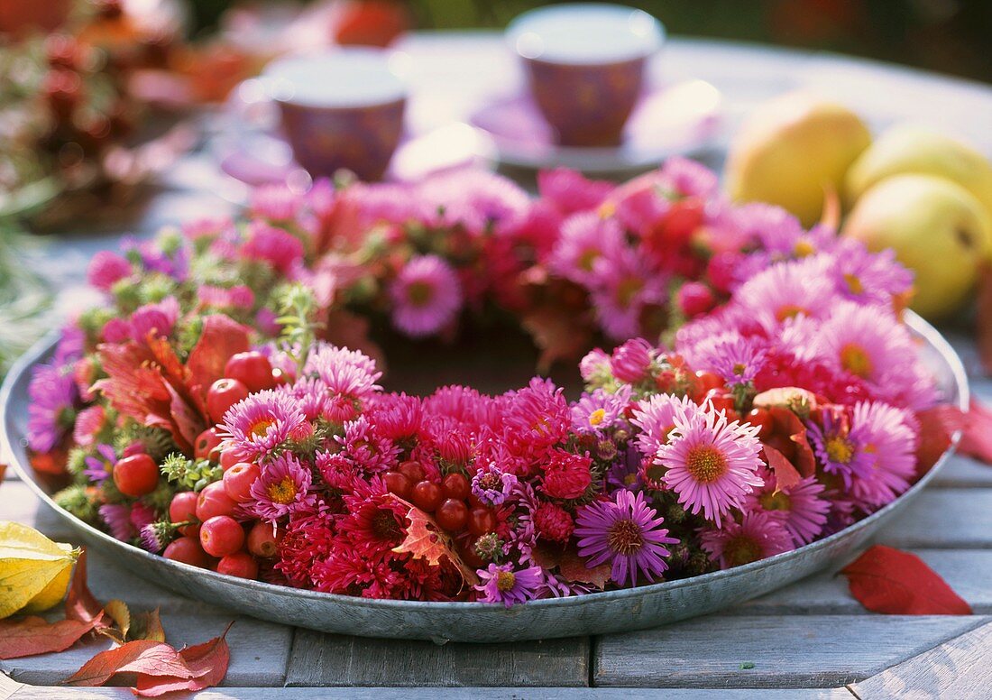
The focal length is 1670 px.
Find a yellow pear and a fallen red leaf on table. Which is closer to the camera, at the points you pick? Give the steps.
Yellow pear: pixel (794, 153), depth ≈ 89.8 cm
Fallen red leaf on table: pixel (134, 663), depth ≈ 57.7 cm
Compare the depths: 57.7 < 89.8
Answer: fallen red leaf on table
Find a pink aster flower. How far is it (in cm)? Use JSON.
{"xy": [711, 462], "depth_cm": 58.0}
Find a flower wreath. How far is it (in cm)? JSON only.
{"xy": [467, 472], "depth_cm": 58.8}
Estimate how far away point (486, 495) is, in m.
0.58
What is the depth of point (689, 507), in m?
0.59
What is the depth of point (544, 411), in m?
0.59
